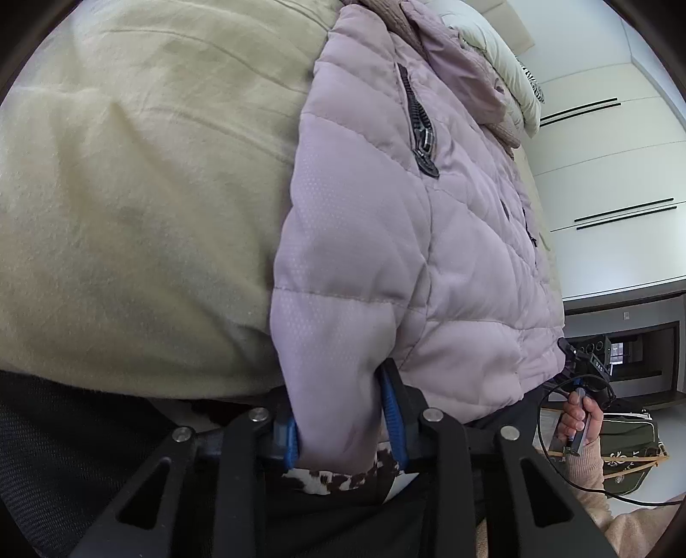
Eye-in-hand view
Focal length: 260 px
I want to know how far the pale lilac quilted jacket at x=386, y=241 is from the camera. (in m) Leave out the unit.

0.10

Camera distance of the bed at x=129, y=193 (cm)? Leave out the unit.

6

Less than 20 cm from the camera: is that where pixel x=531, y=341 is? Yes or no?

no

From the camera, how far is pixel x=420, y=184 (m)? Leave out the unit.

0.13

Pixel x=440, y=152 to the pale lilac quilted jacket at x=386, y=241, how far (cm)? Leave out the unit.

10

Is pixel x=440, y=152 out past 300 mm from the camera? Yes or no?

no

